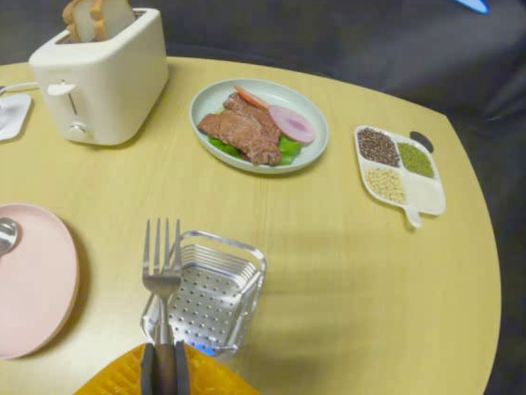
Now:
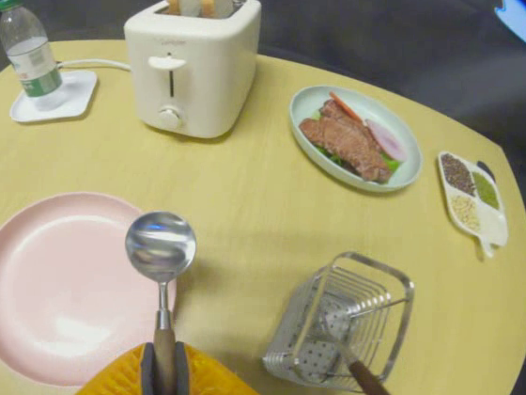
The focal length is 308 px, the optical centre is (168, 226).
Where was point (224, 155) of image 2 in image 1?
[131, 157]
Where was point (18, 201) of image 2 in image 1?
out of view
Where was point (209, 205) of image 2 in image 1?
[115, 204]
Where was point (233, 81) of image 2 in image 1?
[126, 93]
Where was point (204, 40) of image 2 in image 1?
[85, 66]
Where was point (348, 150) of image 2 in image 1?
[239, 139]
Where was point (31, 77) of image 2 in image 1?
out of view
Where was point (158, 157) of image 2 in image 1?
[74, 167]
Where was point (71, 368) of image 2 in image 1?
[11, 346]
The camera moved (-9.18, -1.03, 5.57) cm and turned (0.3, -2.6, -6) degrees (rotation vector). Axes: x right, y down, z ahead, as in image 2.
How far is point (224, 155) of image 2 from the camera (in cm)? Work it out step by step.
In image 1: (131, 157)
Lens distortion: too large to triangulate
Estimated depth ≈ 36.6 cm
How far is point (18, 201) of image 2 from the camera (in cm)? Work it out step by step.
In image 1: out of view, so can't triangulate
Estimated depth ≈ 35.6 cm
